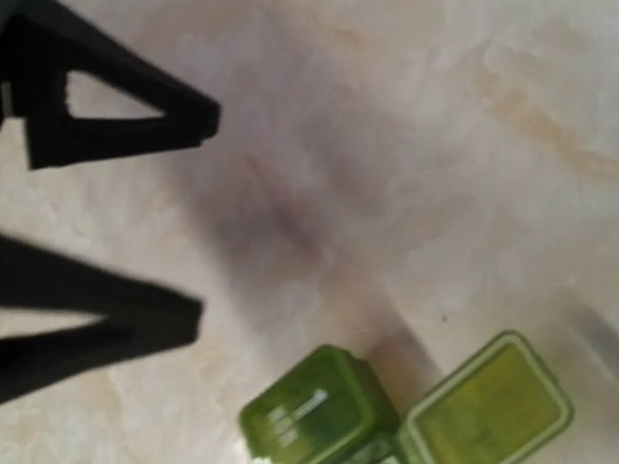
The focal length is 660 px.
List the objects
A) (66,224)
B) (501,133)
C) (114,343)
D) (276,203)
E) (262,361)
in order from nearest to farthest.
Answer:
(114,343) < (501,133) < (262,361) < (276,203) < (66,224)

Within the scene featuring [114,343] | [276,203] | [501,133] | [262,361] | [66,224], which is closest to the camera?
[114,343]

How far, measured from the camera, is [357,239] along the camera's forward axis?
224 millimetres

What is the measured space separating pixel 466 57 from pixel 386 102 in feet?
0.109

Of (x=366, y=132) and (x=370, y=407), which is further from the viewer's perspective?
(x=366, y=132)

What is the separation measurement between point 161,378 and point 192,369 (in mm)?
16

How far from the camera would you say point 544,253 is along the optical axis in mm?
186

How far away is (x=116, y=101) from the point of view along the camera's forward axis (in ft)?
1.113

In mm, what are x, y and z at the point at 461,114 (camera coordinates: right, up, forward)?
(51, 40, 218)

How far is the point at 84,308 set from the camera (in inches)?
6.00

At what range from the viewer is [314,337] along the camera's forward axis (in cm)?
21.9

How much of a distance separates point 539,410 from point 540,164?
80 millimetres

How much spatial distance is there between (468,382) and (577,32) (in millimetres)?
120

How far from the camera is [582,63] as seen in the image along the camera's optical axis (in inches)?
7.83

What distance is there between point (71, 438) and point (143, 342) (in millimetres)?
130

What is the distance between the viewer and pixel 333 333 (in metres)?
0.216

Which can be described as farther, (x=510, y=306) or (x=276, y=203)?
(x=276, y=203)

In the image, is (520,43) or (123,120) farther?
(123,120)

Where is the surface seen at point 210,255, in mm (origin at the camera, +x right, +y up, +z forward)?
(-39, -10, 259)

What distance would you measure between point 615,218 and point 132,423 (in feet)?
0.626

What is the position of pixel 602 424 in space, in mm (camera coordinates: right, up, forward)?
(76, -50, 161)

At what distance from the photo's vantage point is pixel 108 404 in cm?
26.2

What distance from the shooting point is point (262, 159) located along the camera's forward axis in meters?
0.262
